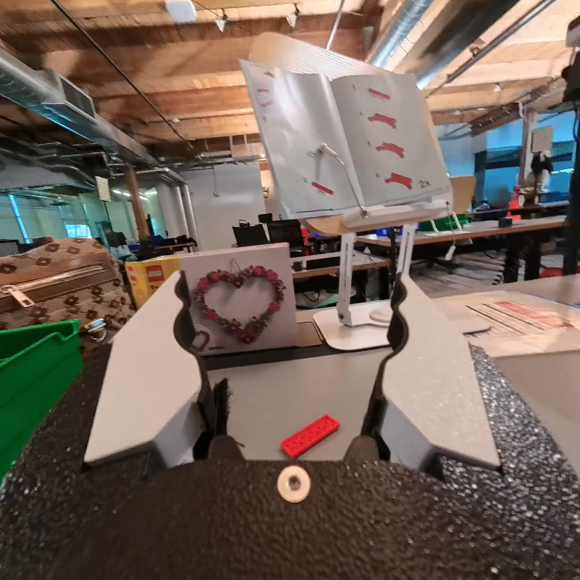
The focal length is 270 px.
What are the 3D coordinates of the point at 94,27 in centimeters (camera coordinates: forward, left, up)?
(330.9, 230.0, 308.9)

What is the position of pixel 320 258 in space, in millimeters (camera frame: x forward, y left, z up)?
(1650, -188, 180)

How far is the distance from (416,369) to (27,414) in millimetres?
249

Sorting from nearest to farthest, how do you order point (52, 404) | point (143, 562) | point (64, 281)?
1. point (143, 562)
2. point (52, 404)
3. point (64, 281)

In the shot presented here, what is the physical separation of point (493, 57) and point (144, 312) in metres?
6.99

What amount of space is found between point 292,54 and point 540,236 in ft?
7.08

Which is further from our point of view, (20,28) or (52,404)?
(20,28)

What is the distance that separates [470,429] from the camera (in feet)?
0.20

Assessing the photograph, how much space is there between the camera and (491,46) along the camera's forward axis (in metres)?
3.78

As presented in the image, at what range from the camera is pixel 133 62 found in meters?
3.76

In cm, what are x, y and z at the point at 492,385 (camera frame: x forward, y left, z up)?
(7.2, -5.5, -2.6)

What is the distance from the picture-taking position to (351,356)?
1.091ft

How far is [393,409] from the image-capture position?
6.6 cm

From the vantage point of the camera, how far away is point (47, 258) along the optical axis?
37.4 centimetres

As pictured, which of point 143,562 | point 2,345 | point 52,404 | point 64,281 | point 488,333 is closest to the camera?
point 143,562

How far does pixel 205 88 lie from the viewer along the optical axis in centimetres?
490.7

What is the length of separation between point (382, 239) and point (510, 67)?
5820 millimetres

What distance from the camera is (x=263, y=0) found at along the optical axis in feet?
9.00

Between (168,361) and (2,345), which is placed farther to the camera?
(2,345)

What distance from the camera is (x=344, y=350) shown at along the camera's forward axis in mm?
349

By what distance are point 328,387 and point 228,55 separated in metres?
4.90

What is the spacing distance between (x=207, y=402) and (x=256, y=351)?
12.19 inches

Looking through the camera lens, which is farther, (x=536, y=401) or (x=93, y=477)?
(x=536, y=401)
